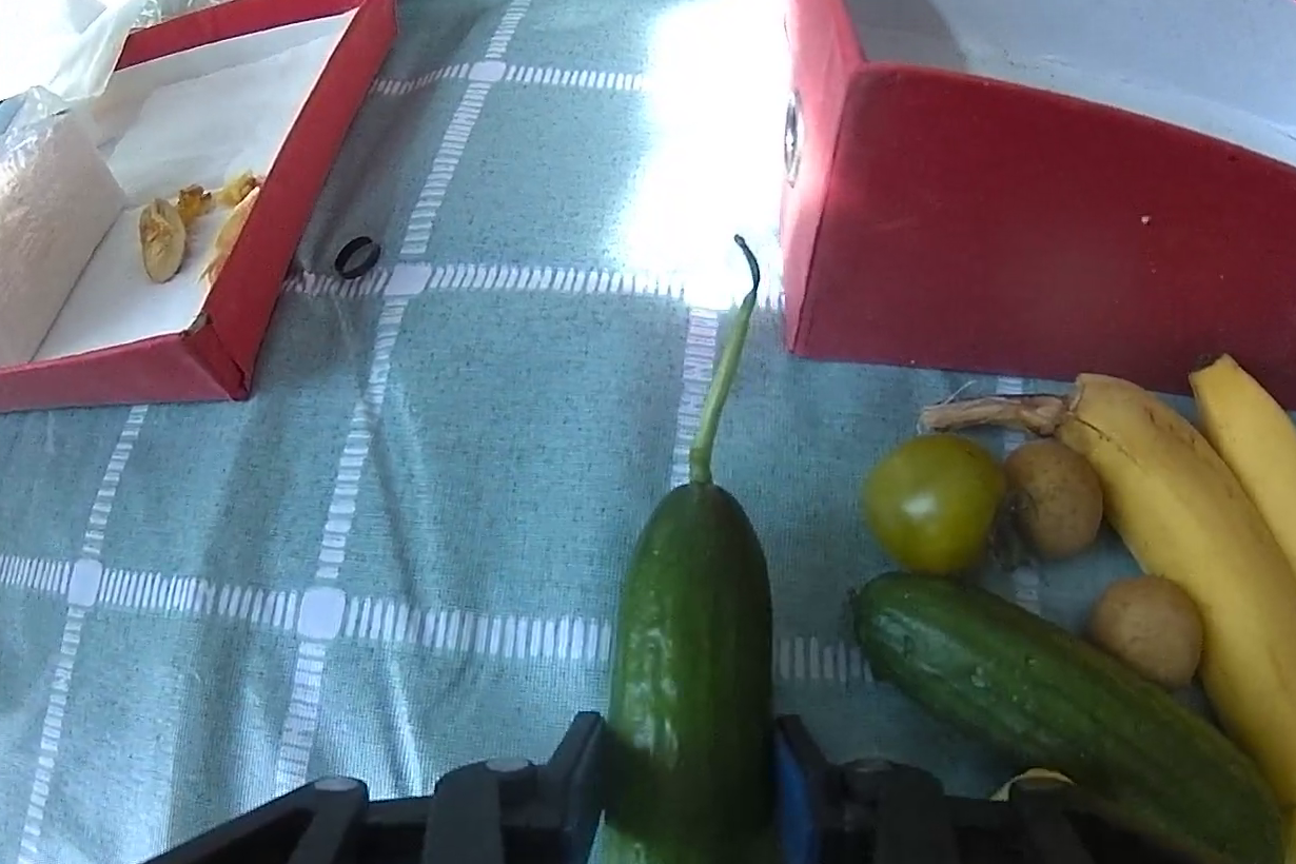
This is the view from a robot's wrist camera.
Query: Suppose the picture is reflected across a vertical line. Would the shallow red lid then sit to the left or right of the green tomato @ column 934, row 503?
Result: right
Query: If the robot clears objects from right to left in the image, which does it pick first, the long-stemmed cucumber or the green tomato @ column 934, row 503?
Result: the green tomato
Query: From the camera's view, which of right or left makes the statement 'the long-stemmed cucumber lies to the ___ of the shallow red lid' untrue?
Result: left
